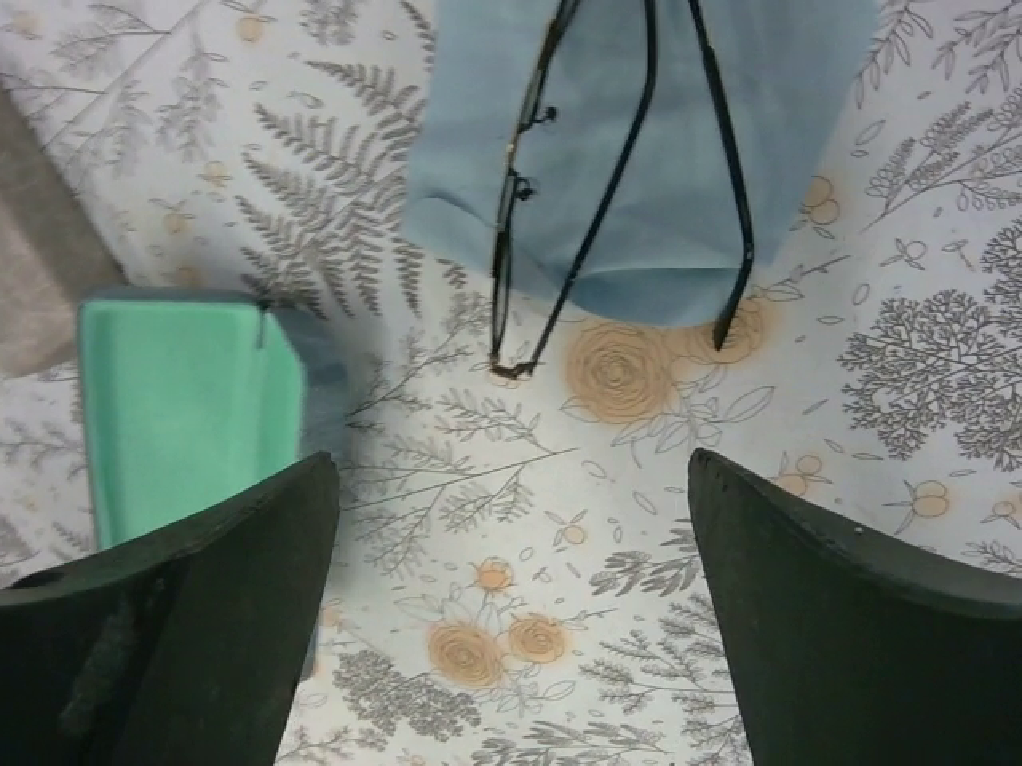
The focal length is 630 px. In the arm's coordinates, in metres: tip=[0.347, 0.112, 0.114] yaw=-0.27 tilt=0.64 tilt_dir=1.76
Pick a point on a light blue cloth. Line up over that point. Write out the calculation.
Light blue cloth: at (665, 256)
Spot straight below the gripper: (594, 364)
Offset right in the image ≈ 0.026 m
Offset up in the image ≈ 0.042 m
Image right, in the arm's axes = (cos(yaw), sin(yaw)) = (cos(-0.27), sin(-0.27)) = (0.964, -0.267)
Image up, in the arm's axes = (-sin(yaw), cos(yaw)) = (0.267, 0.964)
Move = offset right × image right + offset up × image up = 0.026 × (0.964, -0.267) + 0.042 × (0.267, 0.964) = (0.036, 0.034) m
New position = tip + move = (0.347, 0.112) + (0.036, 0.034) = (0.383, 0.146) m
Distance to move = √(0.036² + 0.034²) = 0.050 m
Lined up before the move (within 0.02 m)? 0.050 ≥ 0.02, so no
